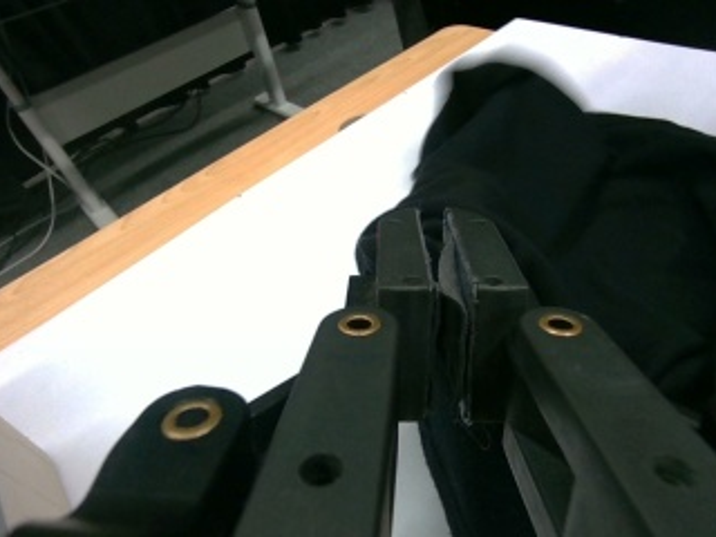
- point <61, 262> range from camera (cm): 42
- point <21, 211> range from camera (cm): 162
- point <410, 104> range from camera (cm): 47
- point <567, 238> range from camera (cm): 27
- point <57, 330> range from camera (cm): 34
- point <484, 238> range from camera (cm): 10
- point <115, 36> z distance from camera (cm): 182
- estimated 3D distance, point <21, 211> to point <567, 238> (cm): 180
